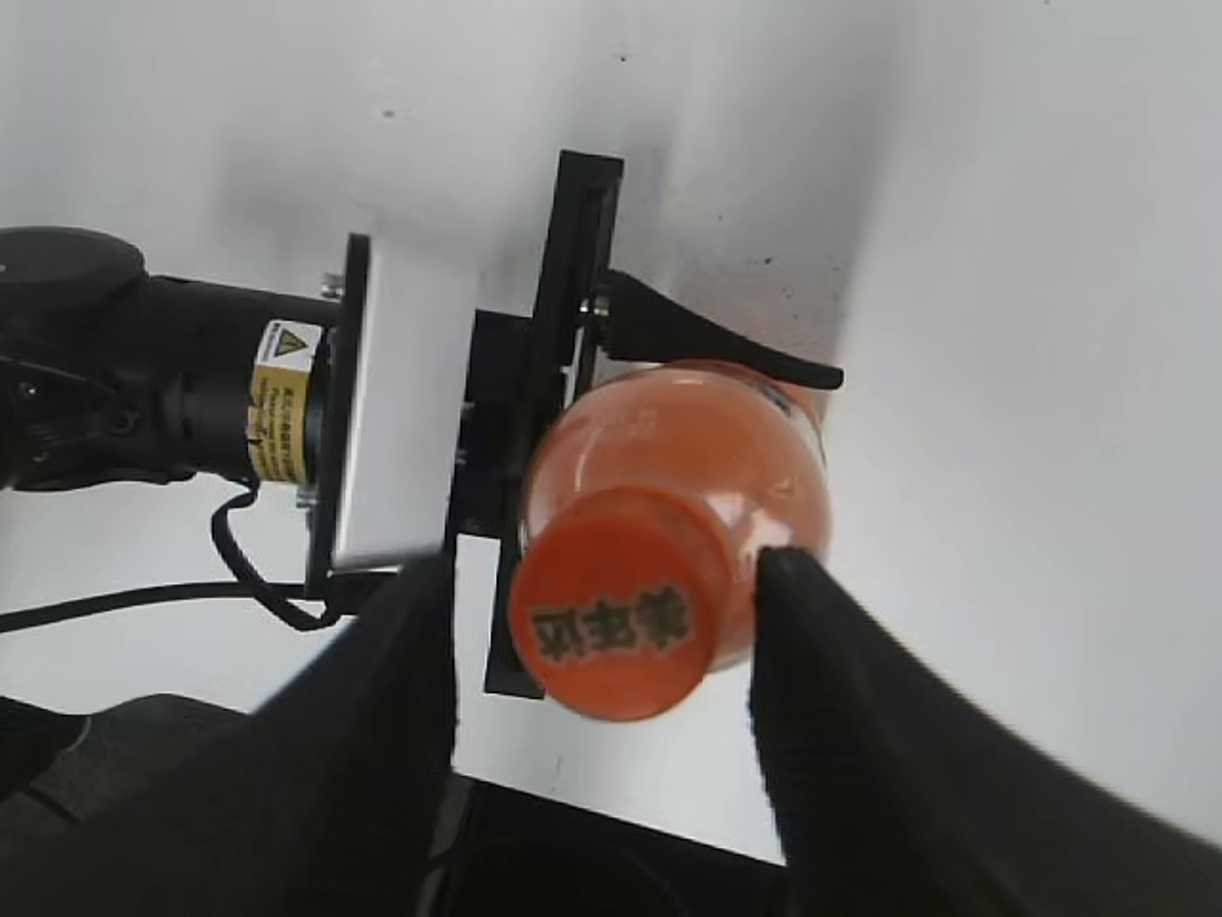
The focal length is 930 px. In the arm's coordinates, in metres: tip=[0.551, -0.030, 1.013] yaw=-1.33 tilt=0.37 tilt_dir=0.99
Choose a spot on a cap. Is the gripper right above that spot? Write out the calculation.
Cap: at (615, 616)
Where the gripper would land: (606, 621)
Gap right in the picture ~ 0.001 m
Gap up in the picture ~ 0.002 m
Picture right, in the arm's axes = (cos(yaw), sin(yaw)) = (cos(-1.33), sin(-1.33)) = (0.238, -0.971)
Picture up, in the arm's axes = (-sin(yaw), cos(yaw)) = (0.971, 0.238)
Move = gap right * picture right + gap up * picture up = 0.001 * (0.238, -0.971) + 0.002 * (0.971, 0.238) = (0.002, 0.000) m
Goal = tip + move = (0.551, -0.030) + (0.002, 0.000) = (0.553, -0.030) m
Length of the move = sqrt(0.002**2 + 0.000**2) = 0.002 m
Lined up (within 0.02 m)? 0.002 < 0.02, so yes
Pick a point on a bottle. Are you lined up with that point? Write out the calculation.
Bottle: at (745, 449)
Where the gripper would land: (606, 621)
Gap right in the picture ~ 0.014 m
Gap up in the picture ~ 0.016 m
Picture right, in the arm's axes = (cos(yaw), sin(yaw)) = (cos(-1.33), sin(-1.33)) = (0.238, -0.971)
Picture up, in the arm's axes = (-sin(yaw), cos(yaw)) = (0.971, 0.238)
Move = gap right * picture right + gap up * picture up = 0.014 * (0.238, -0.971) + 0.016 * (0.971, 0.238) = (0.019, -0.010) m
Goal = tip + move = (0.551, -0.030) + (0.019, -0.010) = (0.570, -0.040) m
Length of the move = sqrt(0.019**2 + (-0.010)**2) = 0.021 m
Lined up (within 0.02 m)? 0.021 >= 0.02, so no
